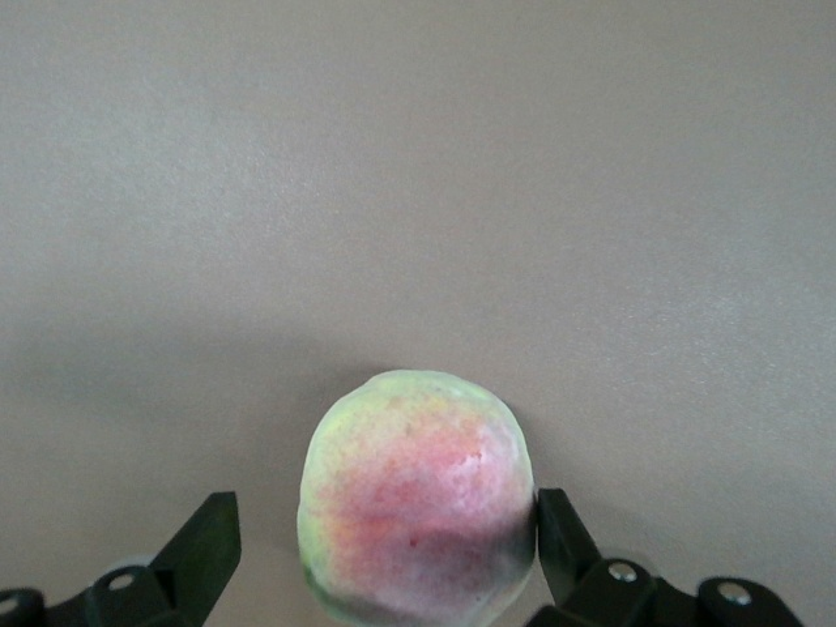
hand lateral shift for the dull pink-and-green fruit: 0.9 cm to the right
